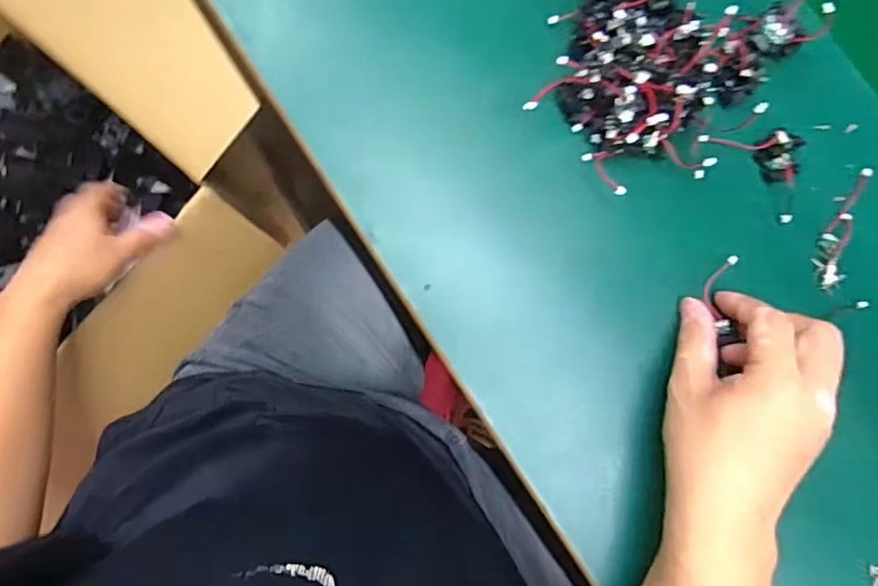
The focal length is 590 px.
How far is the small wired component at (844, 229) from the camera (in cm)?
39.2
